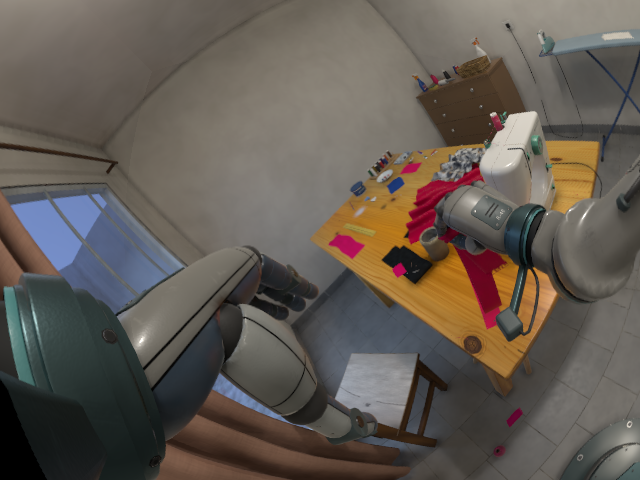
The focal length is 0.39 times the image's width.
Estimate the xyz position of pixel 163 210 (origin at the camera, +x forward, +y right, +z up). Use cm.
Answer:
(174.9, -127.8, 24.1)

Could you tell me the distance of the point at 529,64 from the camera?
120.3cm

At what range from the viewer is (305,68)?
186.0 cm

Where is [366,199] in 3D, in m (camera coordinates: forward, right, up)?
(1.439, 0.274, 0.239)

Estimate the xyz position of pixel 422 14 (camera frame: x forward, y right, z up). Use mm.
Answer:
(1589, 1012, 2227)

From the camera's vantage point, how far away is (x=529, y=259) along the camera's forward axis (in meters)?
0.175

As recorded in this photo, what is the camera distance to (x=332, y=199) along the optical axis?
86.71 inches

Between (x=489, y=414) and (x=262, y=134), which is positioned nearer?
(x=489, y=414)

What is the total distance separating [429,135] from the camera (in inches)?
94.75

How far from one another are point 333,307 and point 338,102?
6.172 feet

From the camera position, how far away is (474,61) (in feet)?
4.925

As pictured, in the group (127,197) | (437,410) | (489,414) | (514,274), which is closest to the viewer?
(514,274)

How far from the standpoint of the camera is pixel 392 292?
78.3 centimetres

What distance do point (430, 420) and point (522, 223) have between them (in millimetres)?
1262

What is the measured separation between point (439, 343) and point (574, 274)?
1381 mm

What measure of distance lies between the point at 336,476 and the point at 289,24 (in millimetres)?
3059

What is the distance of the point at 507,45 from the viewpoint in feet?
4.044

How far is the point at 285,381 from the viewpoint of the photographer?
76 mm

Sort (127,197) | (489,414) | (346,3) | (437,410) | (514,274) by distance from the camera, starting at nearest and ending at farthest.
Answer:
(514,274), (489,414), (437,410), (127,197), (346,3)

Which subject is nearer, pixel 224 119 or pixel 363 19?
pixel 224 119

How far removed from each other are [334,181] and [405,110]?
1131mm

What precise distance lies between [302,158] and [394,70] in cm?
143.8

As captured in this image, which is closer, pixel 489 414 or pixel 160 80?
pixel 489 414
